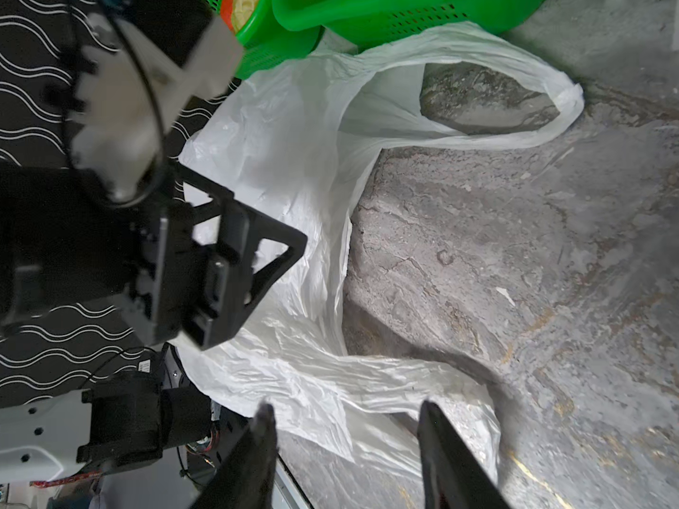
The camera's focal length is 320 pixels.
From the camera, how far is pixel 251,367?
0.288 metres
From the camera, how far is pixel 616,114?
0.185 metres
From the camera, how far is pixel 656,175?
0.170 metres
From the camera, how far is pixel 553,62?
0.212 metres
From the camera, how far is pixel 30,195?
0.128 metres
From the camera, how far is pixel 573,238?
0.193 metres
